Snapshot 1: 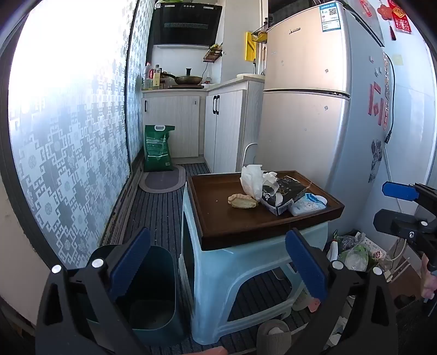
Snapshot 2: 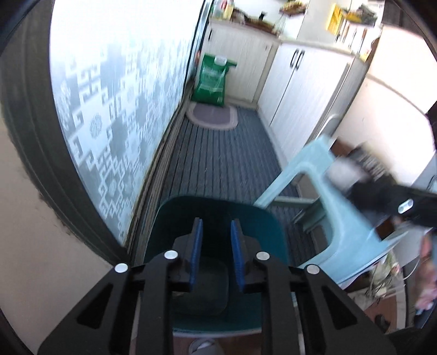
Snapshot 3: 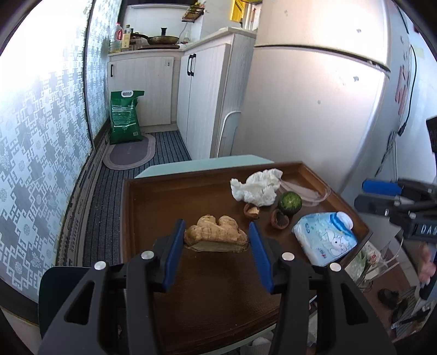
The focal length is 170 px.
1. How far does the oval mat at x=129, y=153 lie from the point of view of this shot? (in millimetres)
1040
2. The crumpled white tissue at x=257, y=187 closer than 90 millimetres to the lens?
No.
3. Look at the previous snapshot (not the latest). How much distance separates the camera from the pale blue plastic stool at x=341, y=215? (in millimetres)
197
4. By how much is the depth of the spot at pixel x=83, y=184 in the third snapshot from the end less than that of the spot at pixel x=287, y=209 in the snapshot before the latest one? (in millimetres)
284
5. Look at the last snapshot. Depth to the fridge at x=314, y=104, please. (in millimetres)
259
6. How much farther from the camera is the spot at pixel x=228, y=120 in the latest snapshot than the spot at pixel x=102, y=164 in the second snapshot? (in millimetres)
366
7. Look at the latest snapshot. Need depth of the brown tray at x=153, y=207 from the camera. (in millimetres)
166
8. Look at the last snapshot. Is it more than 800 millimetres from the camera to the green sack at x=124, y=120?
Yes.
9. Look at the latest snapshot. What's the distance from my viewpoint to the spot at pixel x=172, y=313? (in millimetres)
88
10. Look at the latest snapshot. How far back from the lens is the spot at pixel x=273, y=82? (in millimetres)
352
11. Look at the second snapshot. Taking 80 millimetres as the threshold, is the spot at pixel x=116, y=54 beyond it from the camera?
Yes.
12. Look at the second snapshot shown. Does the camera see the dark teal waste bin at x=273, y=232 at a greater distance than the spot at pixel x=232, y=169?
No.
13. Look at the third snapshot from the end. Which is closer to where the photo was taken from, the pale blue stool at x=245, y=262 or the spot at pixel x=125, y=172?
pale blue stool at x=245, y=262
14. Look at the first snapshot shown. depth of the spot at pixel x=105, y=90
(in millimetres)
540
